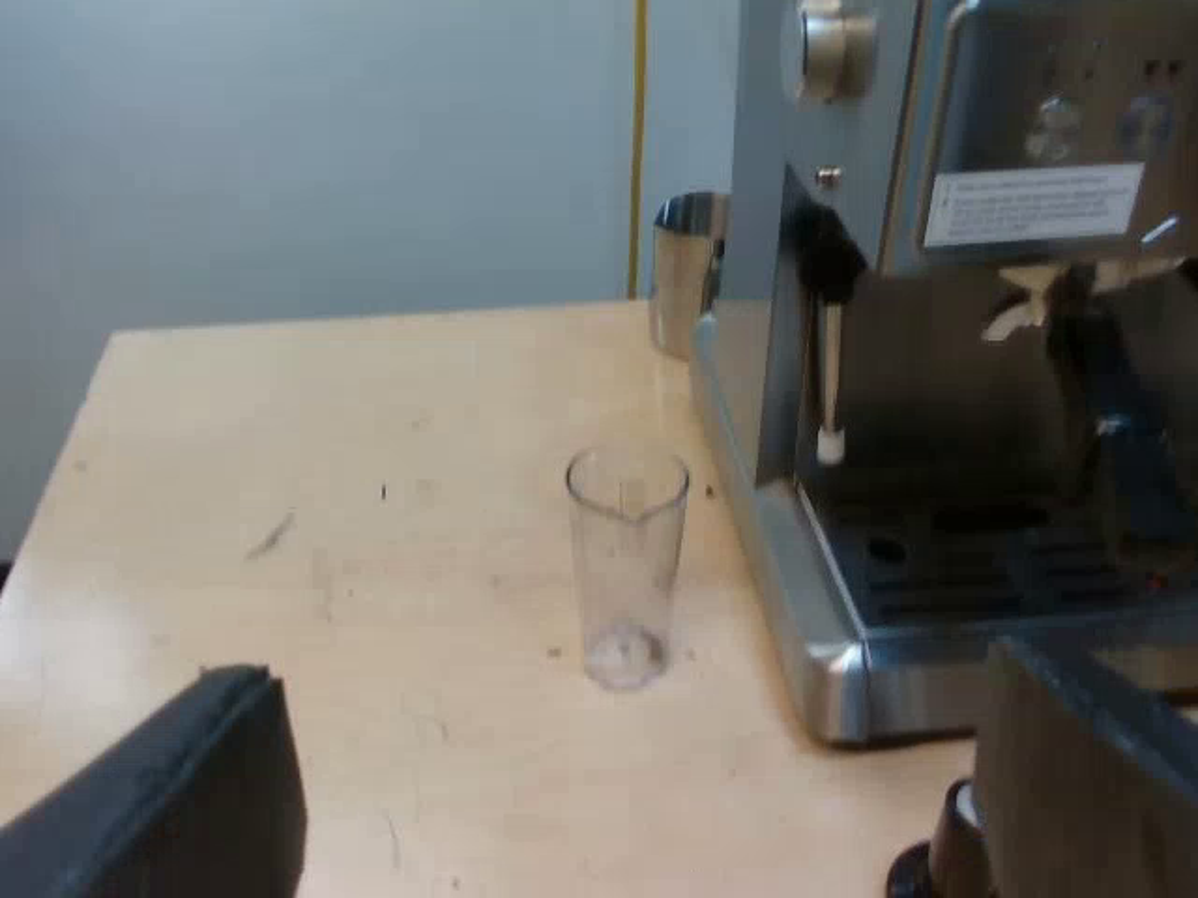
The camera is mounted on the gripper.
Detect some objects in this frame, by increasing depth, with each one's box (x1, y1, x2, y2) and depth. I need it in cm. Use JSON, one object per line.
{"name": "clear plastic cup", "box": [565, 445, 691, 690], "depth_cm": 49.8}
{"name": "silver espresso machine", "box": [691, 0, 1198, 745], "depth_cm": 52.8}
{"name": "stainless steel cup", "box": [650, 193, 728, 359], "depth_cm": 74.6}

